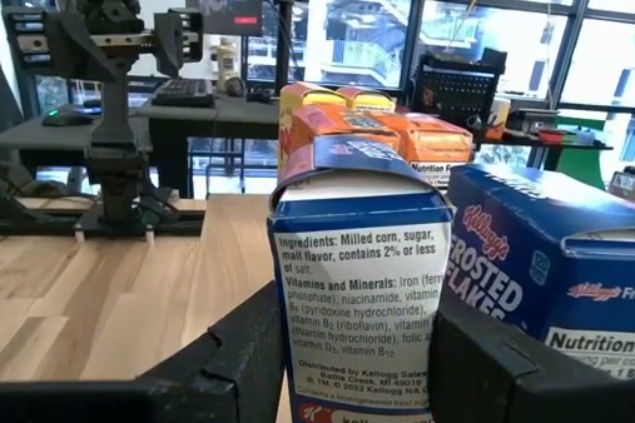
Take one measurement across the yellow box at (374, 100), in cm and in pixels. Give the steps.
Actual span: about 4.6 cm
Endpoints: (345, 97), (395, 103)
Span in the image = sqrt((395 - 345)^2 + (103 - 97)^2) = 50 px
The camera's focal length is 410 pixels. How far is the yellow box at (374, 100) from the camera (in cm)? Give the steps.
Distance from the camera = focal length * actual span / span in the image = 410 * 4.6 / 50 = 37.7 cm
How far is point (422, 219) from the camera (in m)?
0.08
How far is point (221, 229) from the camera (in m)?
0.38
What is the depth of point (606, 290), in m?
0.09
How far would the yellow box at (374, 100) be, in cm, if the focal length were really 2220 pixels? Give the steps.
Distance from the camera = focal length * actual span / span in the image = 2220 * 4.6 / 50 = 204.2 cm
